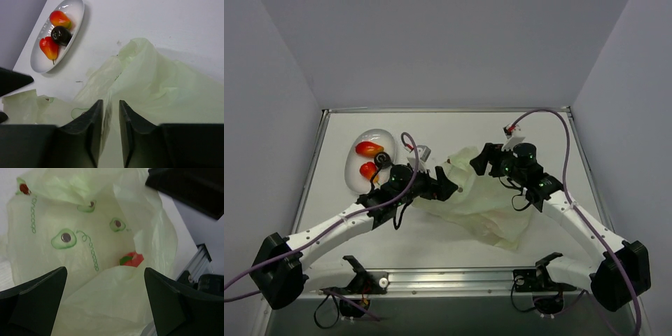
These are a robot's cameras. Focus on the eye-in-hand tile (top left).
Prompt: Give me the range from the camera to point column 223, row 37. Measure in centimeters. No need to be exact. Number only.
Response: 28

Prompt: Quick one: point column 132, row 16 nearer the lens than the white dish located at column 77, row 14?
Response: Yes.

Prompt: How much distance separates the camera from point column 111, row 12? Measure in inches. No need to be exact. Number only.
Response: 18

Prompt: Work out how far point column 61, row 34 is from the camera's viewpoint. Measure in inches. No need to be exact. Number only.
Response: 17

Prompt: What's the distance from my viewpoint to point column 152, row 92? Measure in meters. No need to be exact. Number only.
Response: 0.30

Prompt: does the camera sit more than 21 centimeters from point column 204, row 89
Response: Yes.

